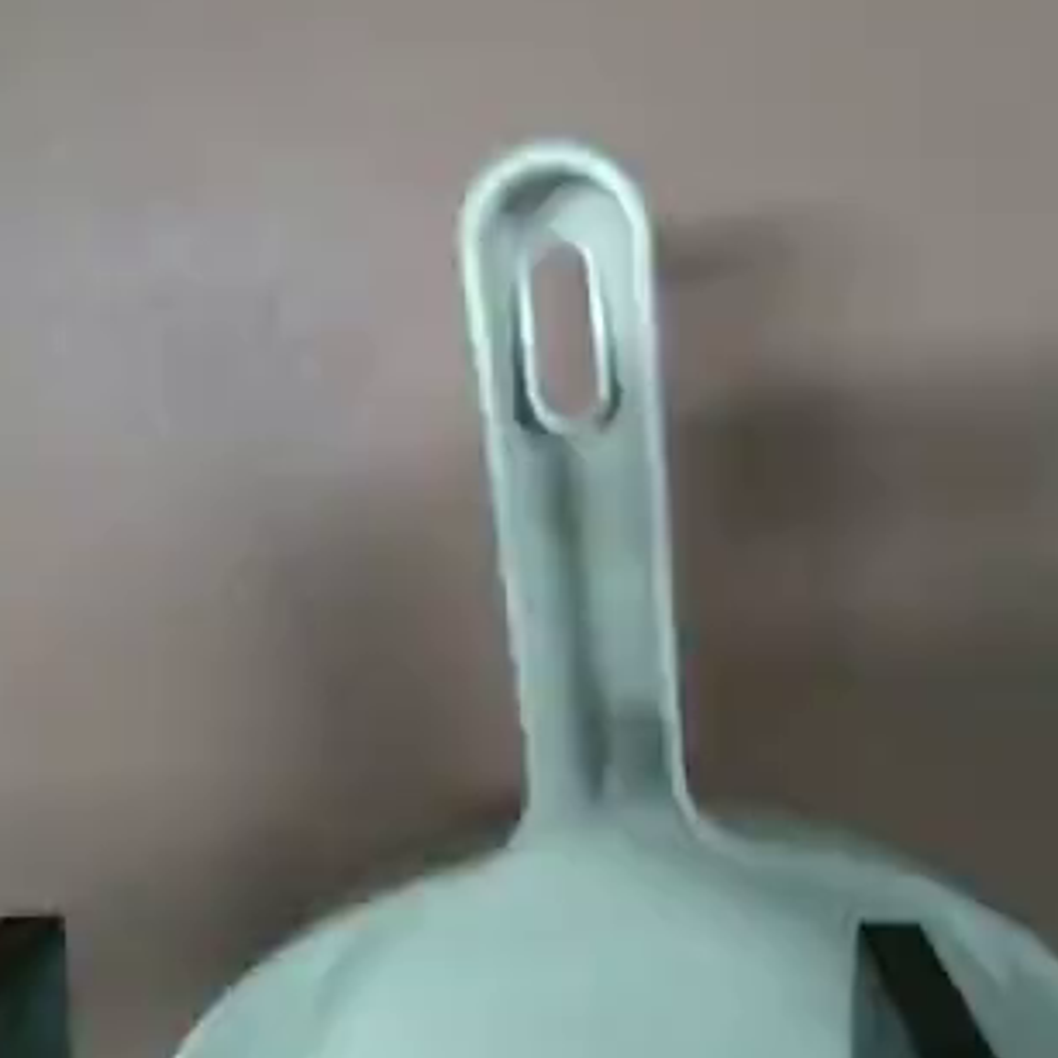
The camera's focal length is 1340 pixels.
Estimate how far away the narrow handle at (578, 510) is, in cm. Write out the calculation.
True size ≈ 14.8 cm
Edges: (547, 144), (603, 804)
Size in pixels = √((603 - 547)² + (804 - 144)²) = 662 px
Depth = focal length × true size / size in pixels = 1340 × 14.8 / 662 = 30.0 cm
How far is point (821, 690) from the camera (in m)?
0.308
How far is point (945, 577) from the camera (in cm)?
30.5
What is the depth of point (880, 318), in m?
0.301
